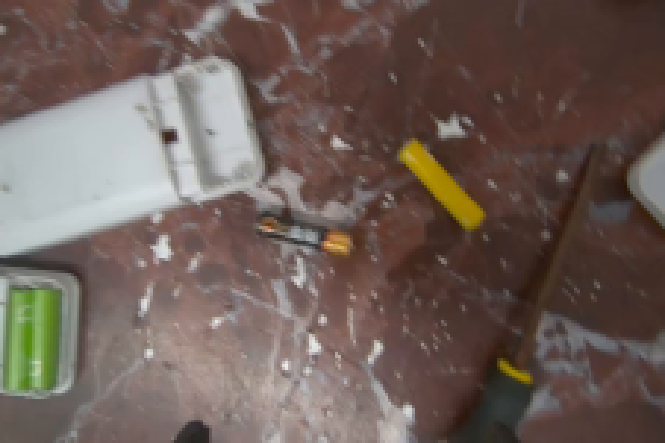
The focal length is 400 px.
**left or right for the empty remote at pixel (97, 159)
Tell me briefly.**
Going by the photo, left.

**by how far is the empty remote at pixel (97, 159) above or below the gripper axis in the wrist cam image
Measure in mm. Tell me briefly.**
Target offset 32 millimeters up.

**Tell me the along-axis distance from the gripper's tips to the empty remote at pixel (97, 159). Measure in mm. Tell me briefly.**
Looks like 100 millimeters.

